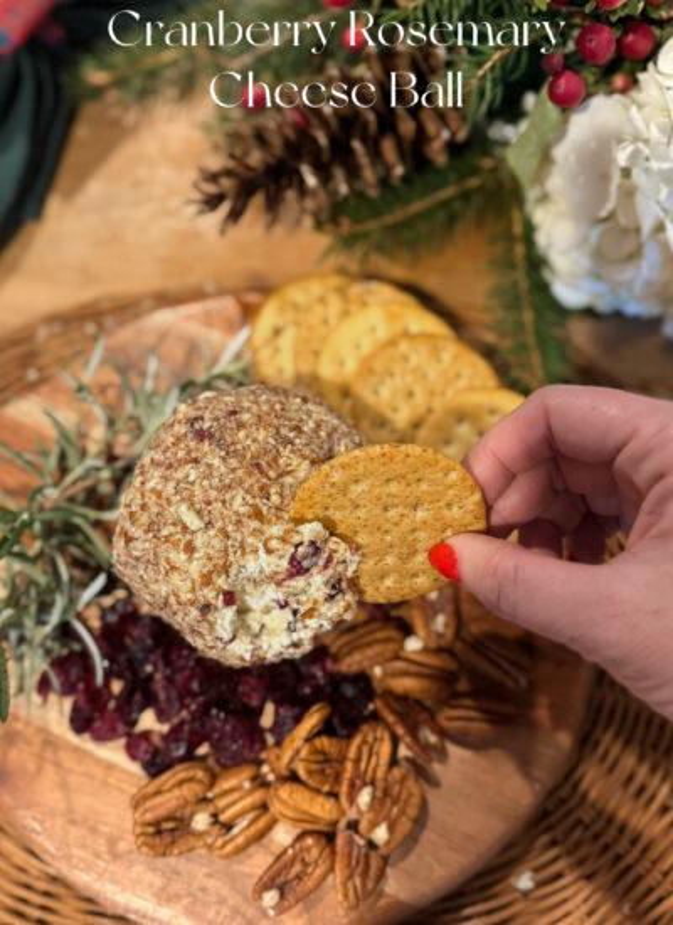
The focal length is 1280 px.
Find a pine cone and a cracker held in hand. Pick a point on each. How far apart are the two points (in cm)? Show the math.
Pine cone: pixel (335, 145), depth ≈ 50.1 cm
Cracker held in hand: pixel (392, 513), depth ≈ 39.8 cm
Difference in the image plane ≈ 14.1 cm
Depth difference = 50.1 - 39.8 = 10.3 cm
Straight-line distance = √(difference in the image plane² + depth difference²) = √(14.1² + 10.3²) = 17.5 cm
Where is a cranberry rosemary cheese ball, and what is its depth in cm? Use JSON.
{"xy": [236, 527], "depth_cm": 39.4}
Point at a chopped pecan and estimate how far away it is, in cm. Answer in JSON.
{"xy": [394, 811], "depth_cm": 43.9}
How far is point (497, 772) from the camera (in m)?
0.453
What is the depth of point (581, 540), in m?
0.450
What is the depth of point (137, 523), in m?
0.397
